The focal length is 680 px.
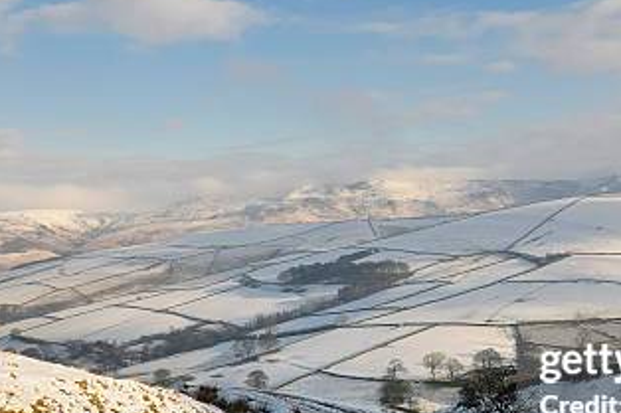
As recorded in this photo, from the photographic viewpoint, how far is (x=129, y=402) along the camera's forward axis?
33.3 m

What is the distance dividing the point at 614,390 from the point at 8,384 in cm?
4168

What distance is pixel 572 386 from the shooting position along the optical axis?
57.3 meters

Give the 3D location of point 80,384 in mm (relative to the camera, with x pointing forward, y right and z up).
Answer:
(33146, -10513, -8356)

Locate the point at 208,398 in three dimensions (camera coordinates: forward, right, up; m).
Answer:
(50.43, -7.20, -14.03)

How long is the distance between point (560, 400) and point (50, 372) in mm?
41114

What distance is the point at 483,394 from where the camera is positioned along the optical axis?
59988 millimetres

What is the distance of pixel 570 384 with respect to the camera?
5810cm

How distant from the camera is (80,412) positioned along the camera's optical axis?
2849 cm

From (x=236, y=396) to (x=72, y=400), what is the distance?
27427 millimetres

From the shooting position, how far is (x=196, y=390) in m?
55.2

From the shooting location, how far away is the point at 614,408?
4625 centimetres

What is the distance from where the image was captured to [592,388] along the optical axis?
53.2 m

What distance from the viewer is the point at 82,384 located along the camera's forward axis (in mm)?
33329

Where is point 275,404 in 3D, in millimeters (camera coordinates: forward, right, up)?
(53553, -2559, -15559)
